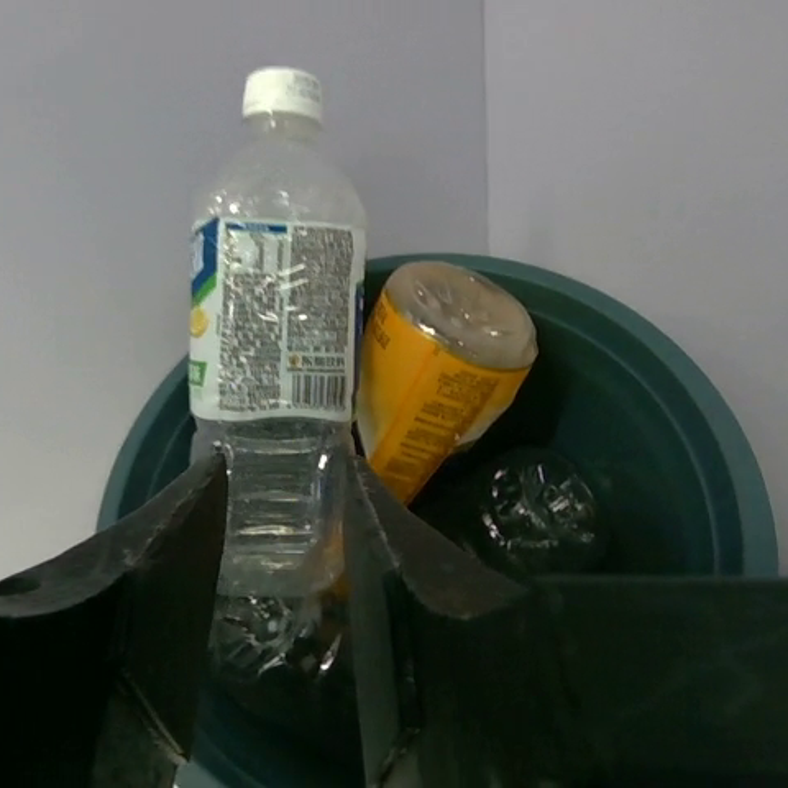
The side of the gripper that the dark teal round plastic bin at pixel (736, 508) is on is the right.
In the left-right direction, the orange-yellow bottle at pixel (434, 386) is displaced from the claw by five centimetres to the right.
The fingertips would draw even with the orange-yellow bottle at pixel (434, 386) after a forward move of seven centimetres.
